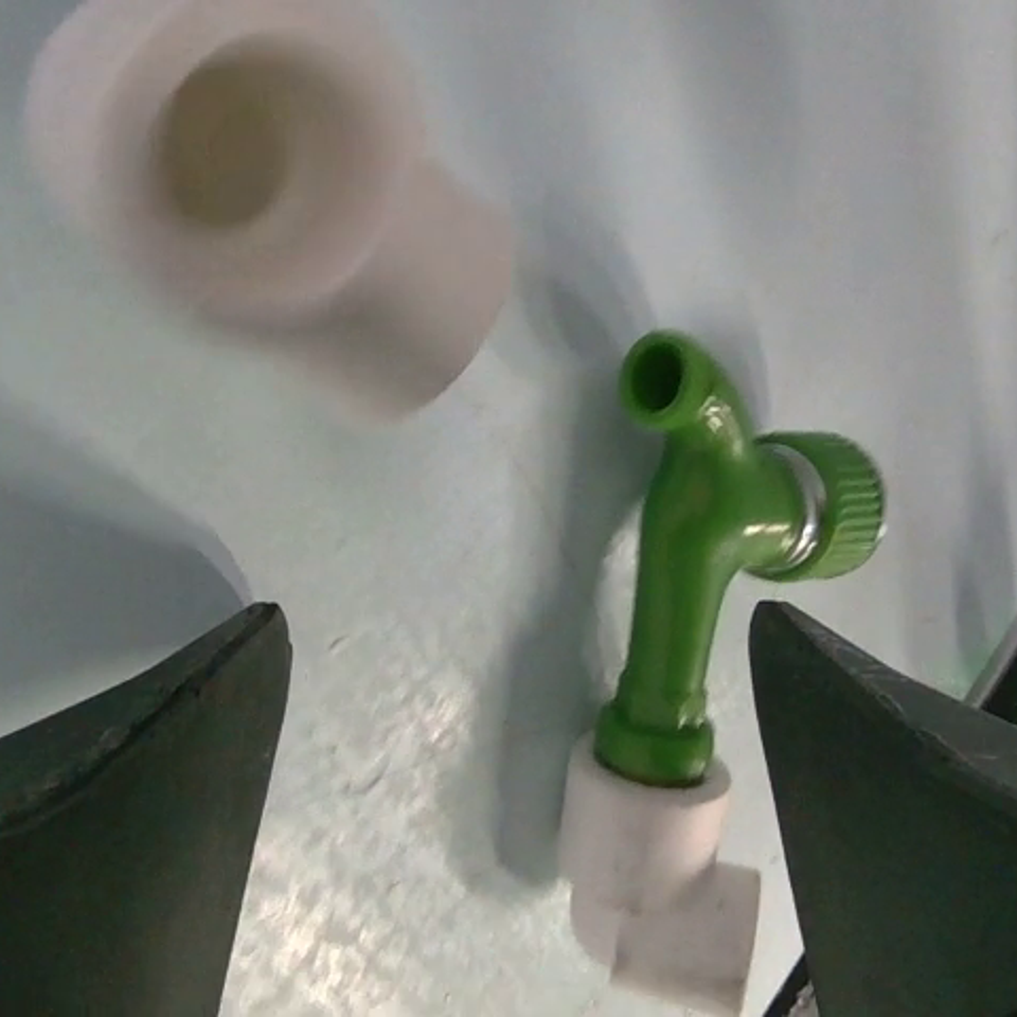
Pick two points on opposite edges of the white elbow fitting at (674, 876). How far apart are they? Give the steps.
True span: about 4.6 cm
Edges: (562, 862), (760, 888)
Apparent span = sqrt((760 - 562)^2 + (888 - 862)^2) = 200 px
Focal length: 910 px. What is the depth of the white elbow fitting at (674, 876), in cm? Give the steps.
Distance from the camera = focal length * true span / apparent span = 910 * 4.6 / 200 = 20.9 cm
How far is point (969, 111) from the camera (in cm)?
28.5
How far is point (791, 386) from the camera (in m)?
0.251
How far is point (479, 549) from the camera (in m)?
0.184
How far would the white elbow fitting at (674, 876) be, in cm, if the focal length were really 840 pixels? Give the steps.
Distance from the camera = focal length * true span / apparent span = 840 * 4.6 / 200 = 19.3 cm
